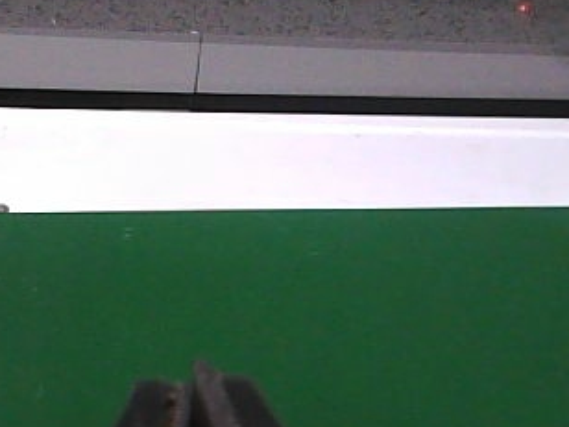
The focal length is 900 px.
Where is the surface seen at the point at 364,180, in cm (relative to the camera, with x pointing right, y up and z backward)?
(4.8, 2.0, -55.9)

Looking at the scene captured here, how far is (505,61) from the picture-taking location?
0.616m

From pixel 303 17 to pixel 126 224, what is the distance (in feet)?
0.724

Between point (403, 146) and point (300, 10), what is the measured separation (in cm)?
11.1

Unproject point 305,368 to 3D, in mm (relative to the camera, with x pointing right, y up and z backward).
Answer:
(8, -58, -342)

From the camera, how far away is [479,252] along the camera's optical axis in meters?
0.409

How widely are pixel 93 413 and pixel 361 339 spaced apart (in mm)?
110

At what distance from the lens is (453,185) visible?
566 millimetres

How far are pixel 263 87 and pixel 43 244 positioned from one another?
0.257 m

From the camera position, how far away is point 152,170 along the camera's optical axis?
536 millimetres

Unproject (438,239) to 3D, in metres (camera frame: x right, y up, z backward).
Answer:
(0.068, -0.012, -0.412)

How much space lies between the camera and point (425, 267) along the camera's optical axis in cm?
39.7

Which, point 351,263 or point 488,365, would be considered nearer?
point 488,365

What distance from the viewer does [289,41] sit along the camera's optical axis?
0.566 m

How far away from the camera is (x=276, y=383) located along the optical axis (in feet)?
1.098

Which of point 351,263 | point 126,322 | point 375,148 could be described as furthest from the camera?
point 375,148

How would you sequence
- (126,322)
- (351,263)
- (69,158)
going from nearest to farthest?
(126,322), (351,263), (69,158)

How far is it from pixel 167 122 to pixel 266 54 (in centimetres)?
7.6

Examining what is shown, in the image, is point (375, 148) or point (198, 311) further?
point (375, 148)

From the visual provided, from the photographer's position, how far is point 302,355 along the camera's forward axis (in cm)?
34.7

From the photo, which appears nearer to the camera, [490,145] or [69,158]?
[69,158]

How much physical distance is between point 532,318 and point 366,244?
2.90 inches

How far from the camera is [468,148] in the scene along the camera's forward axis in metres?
0.598
